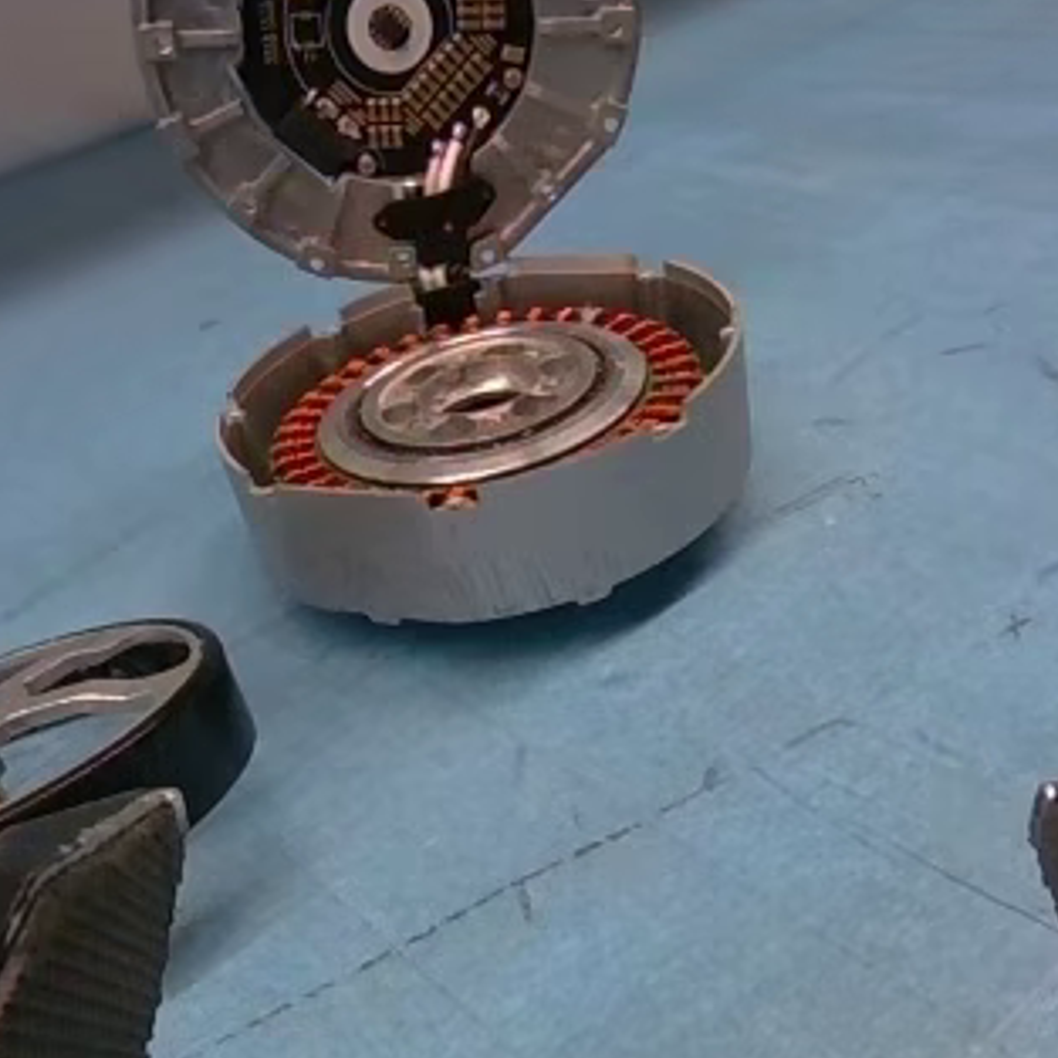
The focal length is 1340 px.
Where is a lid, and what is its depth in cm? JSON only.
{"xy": [349, 55], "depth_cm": 24.4}
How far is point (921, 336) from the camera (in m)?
0.280
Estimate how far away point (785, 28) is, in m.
0.496
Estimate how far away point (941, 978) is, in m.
0.154
